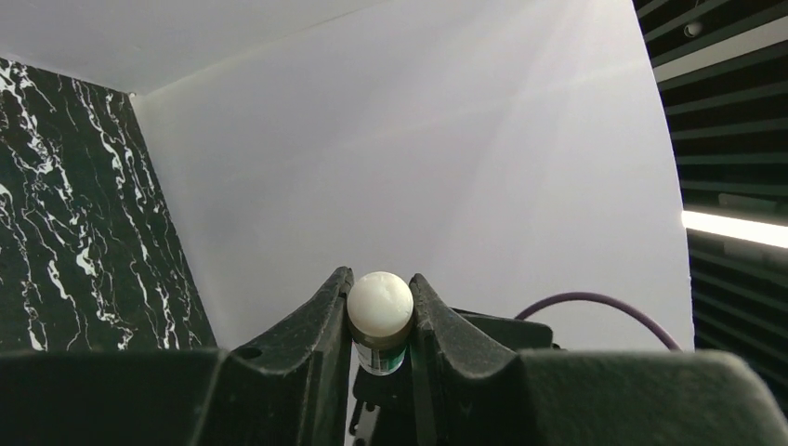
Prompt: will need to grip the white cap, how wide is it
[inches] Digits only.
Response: 0.7

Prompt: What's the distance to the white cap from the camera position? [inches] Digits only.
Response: 4.2

